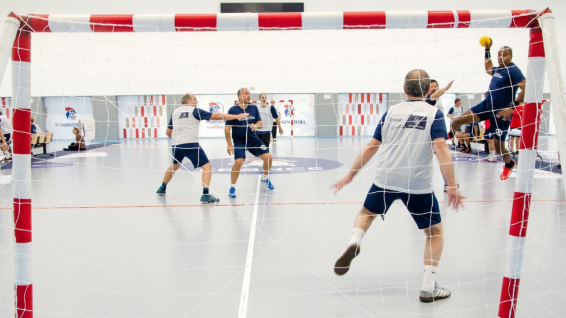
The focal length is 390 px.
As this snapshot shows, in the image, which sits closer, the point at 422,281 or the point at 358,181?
the point at 422,281

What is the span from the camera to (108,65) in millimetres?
19436

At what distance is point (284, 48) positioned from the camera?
1832 cm

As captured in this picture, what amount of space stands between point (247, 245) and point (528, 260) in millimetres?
2643

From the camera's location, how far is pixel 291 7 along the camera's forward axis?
61.2ft

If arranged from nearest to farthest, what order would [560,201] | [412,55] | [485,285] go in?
[485,285] → [560,201] → [412,55]

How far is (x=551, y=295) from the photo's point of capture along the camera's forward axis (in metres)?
2.92

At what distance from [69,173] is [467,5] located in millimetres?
18209

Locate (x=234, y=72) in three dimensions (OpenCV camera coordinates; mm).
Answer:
(-2407, -4269, 19293)

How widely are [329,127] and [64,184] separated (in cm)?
1466

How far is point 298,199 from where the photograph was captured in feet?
20.2

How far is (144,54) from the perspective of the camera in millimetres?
18784

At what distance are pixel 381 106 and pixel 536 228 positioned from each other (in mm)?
16310

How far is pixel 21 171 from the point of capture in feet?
7.86

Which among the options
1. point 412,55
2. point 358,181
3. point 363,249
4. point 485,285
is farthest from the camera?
point 412,55

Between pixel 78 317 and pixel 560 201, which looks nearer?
pixel 78 317

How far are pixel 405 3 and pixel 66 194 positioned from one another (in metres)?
17.2

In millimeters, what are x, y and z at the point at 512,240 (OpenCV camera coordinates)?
(1467, 517, 2504)

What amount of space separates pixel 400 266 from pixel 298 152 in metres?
10.2

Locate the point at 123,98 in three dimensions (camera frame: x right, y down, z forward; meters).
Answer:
(-8.40, -3.17, 20.44)

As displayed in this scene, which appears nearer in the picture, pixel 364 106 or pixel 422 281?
pixel 422 281

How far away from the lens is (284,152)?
13.4 m

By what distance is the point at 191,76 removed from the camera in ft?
63.2
